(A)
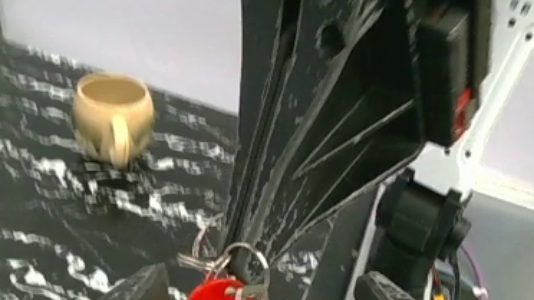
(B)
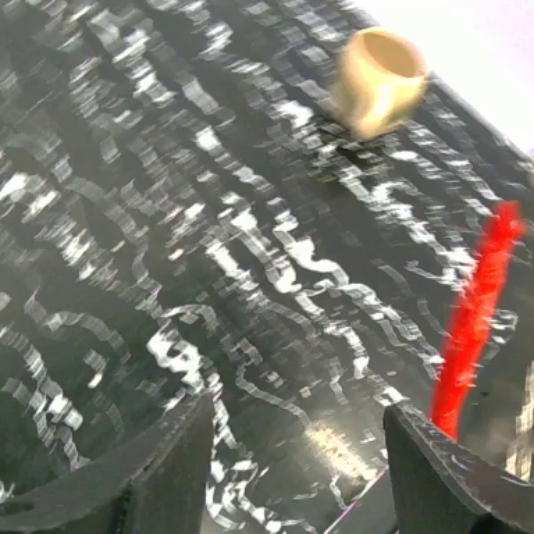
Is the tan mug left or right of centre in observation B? right
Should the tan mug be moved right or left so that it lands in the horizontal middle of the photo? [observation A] right
